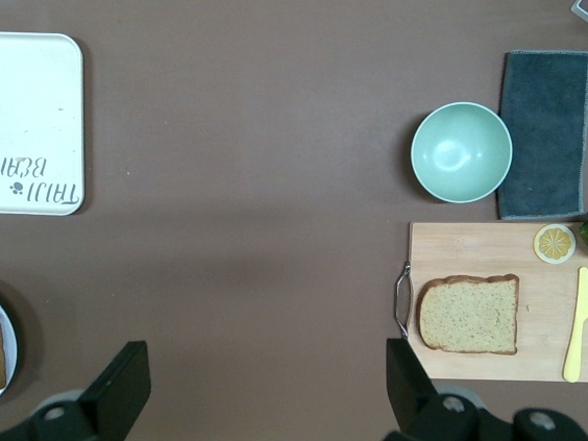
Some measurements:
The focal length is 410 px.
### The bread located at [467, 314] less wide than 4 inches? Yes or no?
no

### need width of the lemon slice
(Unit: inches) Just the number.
2.4

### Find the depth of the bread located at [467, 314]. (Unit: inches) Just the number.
22.5

